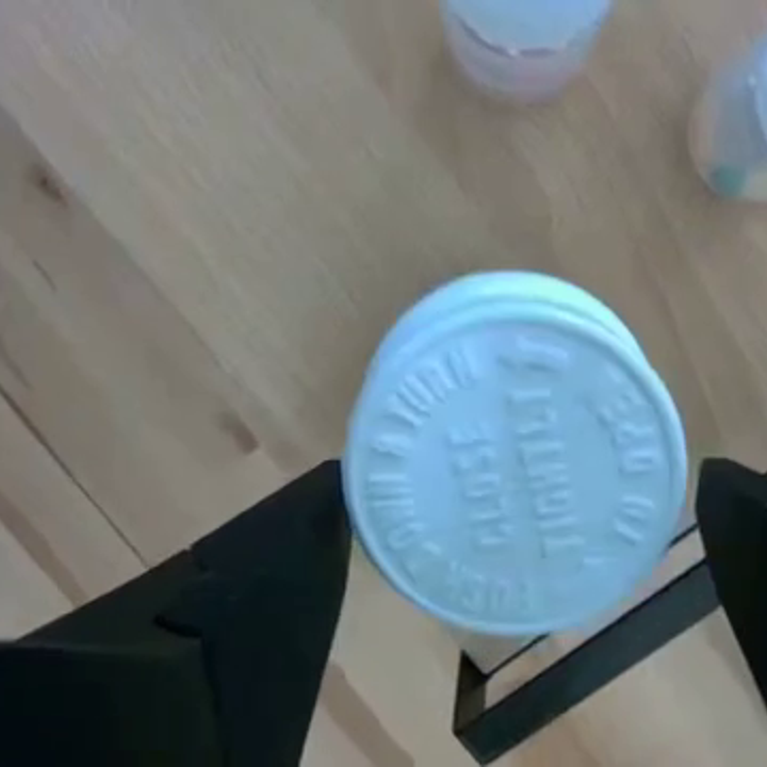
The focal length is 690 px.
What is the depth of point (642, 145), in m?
0.170
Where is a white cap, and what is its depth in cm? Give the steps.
Pixel: (516, 446)
Edge pixels: (369, 551), (648, 366)
Size in pixels = sqrt((648 - 369)^2 + (551 - 366)^2) = 335 px
Real size ≈ 4.5 cm
Distance = focal length * real size / size in pixels = 690 * 4.5 / 335 = 9.3 cm
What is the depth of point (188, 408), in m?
0.332
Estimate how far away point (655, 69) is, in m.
0.167
